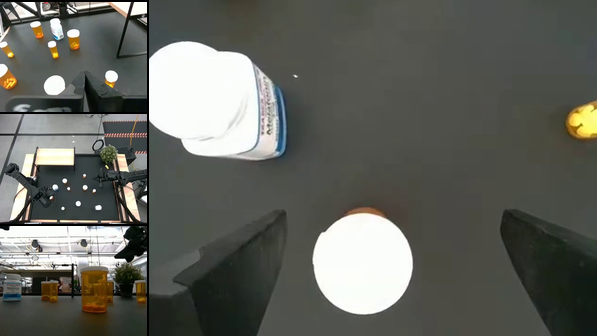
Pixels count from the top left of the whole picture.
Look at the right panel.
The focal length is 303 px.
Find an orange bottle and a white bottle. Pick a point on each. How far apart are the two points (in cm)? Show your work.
Orange bottle: pixel (363, 264), depth ≈ 13.4 cm
White bottle: pixel (213, 101), depth ≈ 11.8 cm
Offset across the image ≈ 9.0 cm
Depth offset = 13.4 - 11.8 = 1.6 cm
Distance = √(offset across the image² + depth offset²) = √(9.0² + 1.6²) = 9.1 cm
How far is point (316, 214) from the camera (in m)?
0.199
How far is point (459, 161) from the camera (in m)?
0.200
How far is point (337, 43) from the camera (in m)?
0.202
